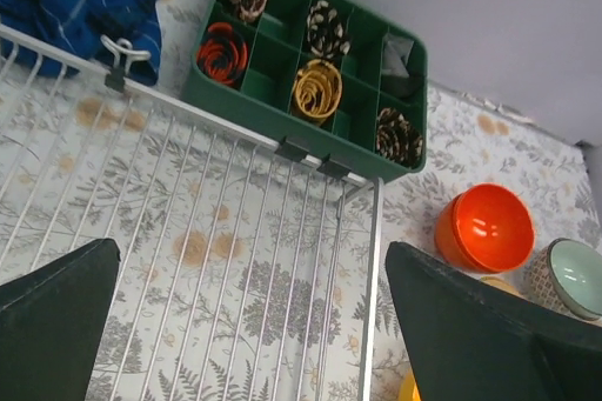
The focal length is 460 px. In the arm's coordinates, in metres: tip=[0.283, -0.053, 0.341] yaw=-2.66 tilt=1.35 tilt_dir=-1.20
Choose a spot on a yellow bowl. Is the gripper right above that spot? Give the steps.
Yellow bowl: at (409, 400)
Spot straight below the gripper: (101, 357)
Gap right in the image ≈ 0.301 m
Gap up in the image ≈ -0.032 m
Image right, in the arm's axes = (cos(yaw), sin(yaw)) = (cos(-2.66), sin(-2.66)) = (-0.886, -0.463)
Image up, in the arm's axes = (-sin(yaw), cos(yaw)) = (0.463, -0.886)
Move = gap right * image right + gap up * image up = 0.301 * (-0.886, -0.463) + (-0.032) * (0.463, -0.886) = (-0.282, -0.111) m
New position = tip + move = (0.283, -0.053) + (-0.282, -0.111) = (0.001, -0.164) m
Distance to move = sqrt((-0.282)^2 + (-0.111)^2) = 0.303 m
Lined up (within 0.02 m)? 0.303 >= 0.02, so no
